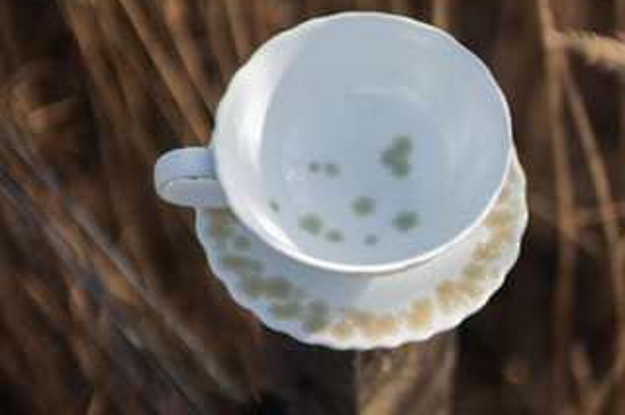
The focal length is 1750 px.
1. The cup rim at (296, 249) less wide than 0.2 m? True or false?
true
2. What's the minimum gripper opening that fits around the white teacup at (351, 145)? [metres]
about 0.093 m
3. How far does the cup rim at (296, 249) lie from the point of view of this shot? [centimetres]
about 60.5 cm
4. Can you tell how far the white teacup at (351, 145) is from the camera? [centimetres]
about 64.9 cm
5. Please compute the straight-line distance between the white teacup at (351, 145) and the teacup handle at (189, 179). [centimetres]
about 7.4 cm
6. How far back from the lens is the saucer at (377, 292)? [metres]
about 0.592 m
